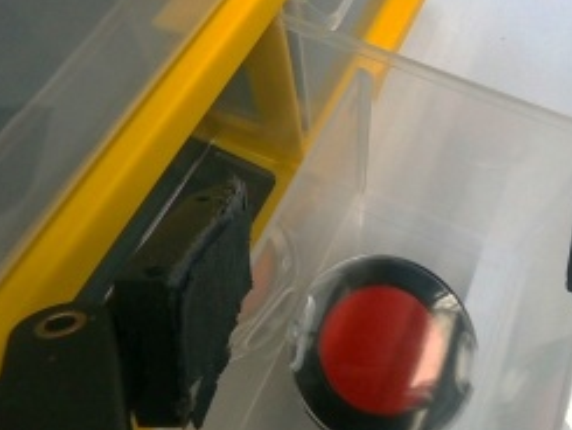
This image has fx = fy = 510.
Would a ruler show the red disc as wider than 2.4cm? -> Yes.
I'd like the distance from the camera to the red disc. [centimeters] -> 16.8cm.
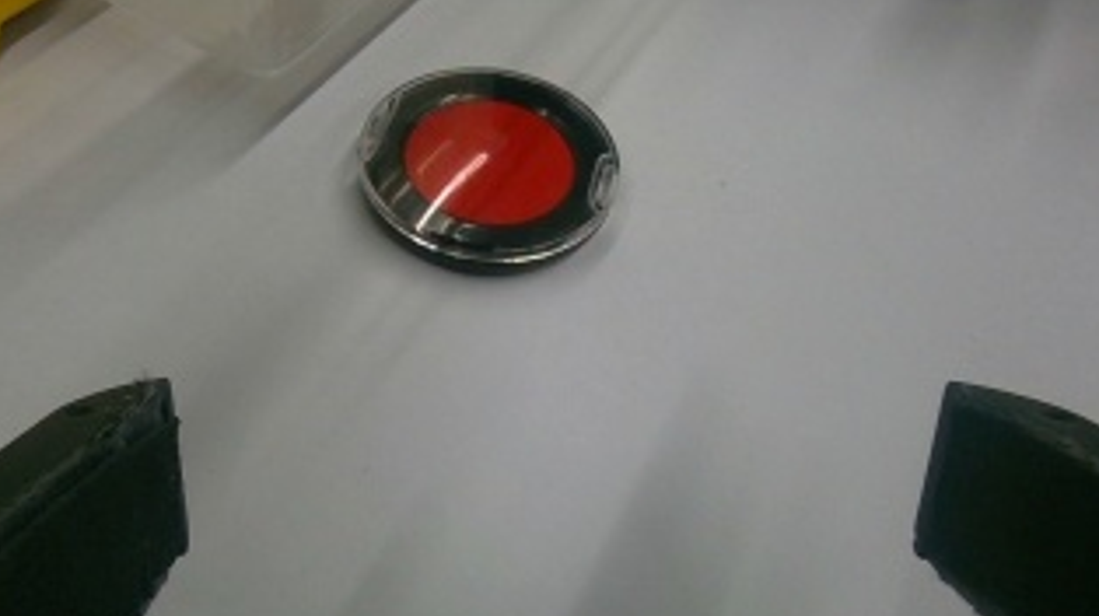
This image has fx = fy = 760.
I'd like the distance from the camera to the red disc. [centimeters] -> 18.4cm.
